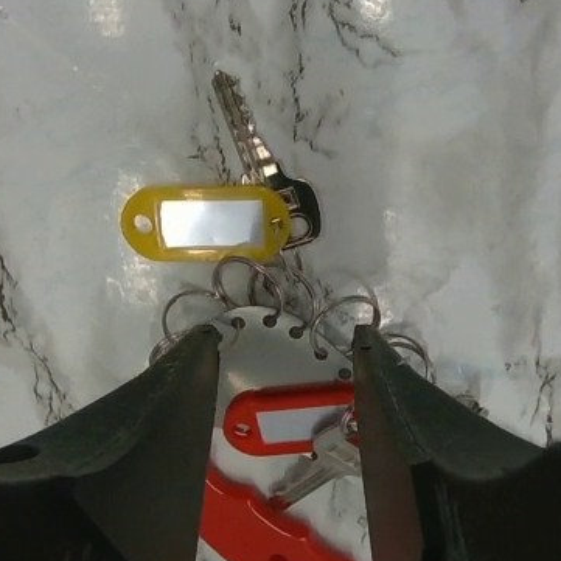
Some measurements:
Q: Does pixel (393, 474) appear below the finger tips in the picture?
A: Yes.
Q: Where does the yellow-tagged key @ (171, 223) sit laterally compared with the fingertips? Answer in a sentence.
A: I need to move sideways to line up with the yellow-tagged key @ (171, 223), and the move is 3.3 cm left.
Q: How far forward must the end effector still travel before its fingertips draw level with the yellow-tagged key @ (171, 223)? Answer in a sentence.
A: The axial distance from the jaws to the yellow-tagged key @ (171, 223) is 4.1 cm.
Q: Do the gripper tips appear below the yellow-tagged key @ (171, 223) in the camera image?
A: Yes.
